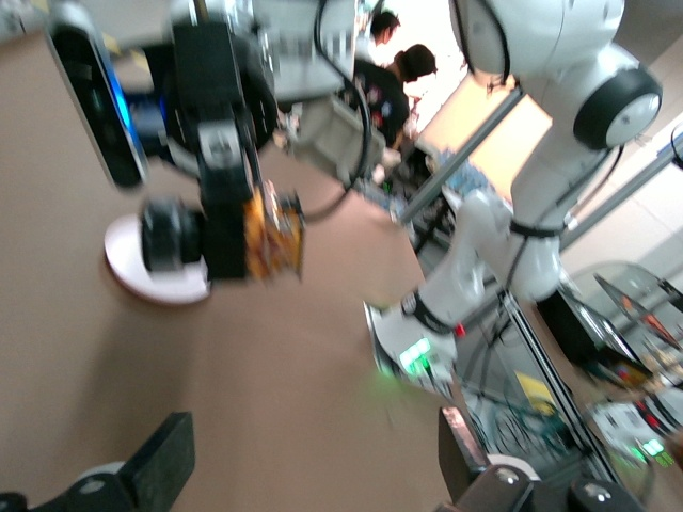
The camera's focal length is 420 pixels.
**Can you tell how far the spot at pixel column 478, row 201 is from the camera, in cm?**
86.9 cm

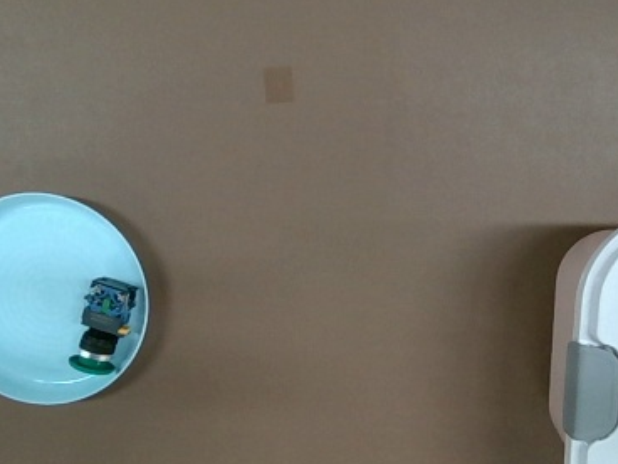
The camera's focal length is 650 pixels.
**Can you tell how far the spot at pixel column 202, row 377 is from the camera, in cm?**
58.6 cm

